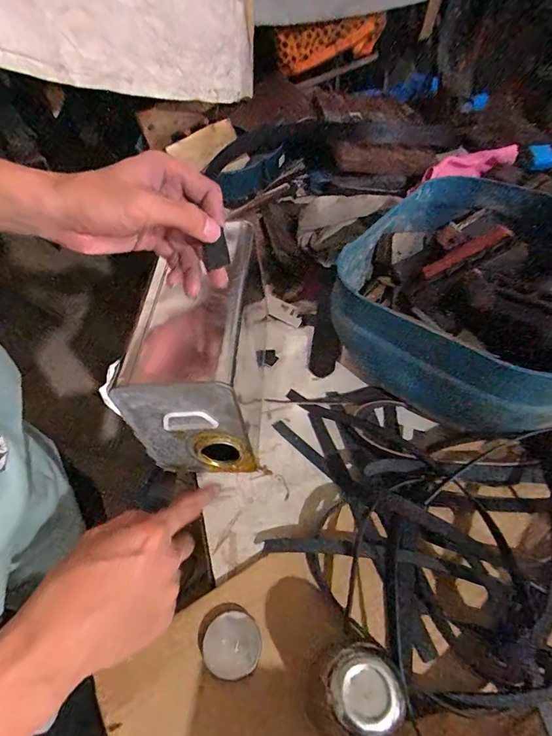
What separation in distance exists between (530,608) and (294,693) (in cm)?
20.5

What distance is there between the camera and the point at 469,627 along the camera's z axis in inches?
13.98

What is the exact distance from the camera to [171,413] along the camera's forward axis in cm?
38.0

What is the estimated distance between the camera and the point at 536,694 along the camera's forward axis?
32.1 cm

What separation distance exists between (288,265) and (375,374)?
21.5 centimetres

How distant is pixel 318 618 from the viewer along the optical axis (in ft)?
1.206

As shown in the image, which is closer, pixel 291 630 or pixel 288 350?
pixel 291 630

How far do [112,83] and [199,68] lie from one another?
0.628 feet

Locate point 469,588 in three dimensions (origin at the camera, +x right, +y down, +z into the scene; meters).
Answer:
(0.169, 0.192, 0.368)

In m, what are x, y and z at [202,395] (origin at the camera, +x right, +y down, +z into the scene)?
(-0.062, 0.023, 0.354)

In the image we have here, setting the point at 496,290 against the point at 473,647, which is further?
the point at 496,290

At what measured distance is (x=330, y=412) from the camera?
0.501 m

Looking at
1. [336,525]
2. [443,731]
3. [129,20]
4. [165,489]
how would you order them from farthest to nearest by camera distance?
[129,20] > [165,489] > [336,525] > [443,731]

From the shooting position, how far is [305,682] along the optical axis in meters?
0.343

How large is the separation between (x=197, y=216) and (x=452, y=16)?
2.585 ft

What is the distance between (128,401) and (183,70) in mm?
703

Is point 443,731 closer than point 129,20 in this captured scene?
Yes

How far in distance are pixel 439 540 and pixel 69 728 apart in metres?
0.483

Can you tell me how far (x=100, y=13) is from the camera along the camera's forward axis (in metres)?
0.660

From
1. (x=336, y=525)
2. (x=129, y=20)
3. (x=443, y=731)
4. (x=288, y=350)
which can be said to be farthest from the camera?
(x=129, y=20)

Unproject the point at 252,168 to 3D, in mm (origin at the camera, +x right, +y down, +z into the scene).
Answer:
(-49, -413, 874)

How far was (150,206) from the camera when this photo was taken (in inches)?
12.31

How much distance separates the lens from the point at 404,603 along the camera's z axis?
1.217ft
